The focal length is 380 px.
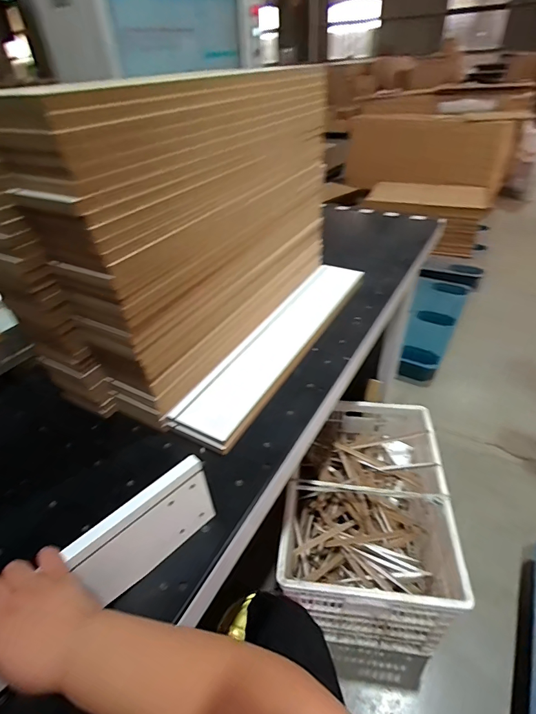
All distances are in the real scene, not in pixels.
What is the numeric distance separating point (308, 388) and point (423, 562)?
0.937 meters

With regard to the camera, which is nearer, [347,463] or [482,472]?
[347,463]

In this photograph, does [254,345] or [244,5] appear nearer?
[254,345]

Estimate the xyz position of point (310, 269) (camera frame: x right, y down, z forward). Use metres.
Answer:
(0.114, -0.235, 1.023)

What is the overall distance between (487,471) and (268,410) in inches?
49.80

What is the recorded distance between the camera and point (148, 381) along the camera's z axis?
0.614 metres

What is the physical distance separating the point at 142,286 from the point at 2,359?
47.7 cm

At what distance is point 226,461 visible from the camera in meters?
0.629

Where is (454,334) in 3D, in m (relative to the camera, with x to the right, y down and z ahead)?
(0.988, -0.118, 2.009)

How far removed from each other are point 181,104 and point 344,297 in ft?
1.811

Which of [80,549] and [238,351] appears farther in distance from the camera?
[238,351]

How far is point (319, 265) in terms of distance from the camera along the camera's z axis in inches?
41.75

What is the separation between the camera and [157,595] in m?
0.470

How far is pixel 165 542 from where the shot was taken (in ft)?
1.625

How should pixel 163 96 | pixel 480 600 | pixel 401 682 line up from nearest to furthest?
1. pixel 163 96
2. pixel 401 682
3. pixel 480 600

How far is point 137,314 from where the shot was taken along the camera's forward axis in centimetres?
53.6

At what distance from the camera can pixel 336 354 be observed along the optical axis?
0.819m

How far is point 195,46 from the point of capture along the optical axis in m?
1.066

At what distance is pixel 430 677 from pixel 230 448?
117.3cm

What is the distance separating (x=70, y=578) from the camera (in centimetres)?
38.1

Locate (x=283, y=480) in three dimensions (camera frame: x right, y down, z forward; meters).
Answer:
(0.026, 0.211, 0.648)

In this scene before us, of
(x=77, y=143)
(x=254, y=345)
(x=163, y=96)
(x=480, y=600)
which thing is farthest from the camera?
(x=480, y=600)

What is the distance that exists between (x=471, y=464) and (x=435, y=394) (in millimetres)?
456
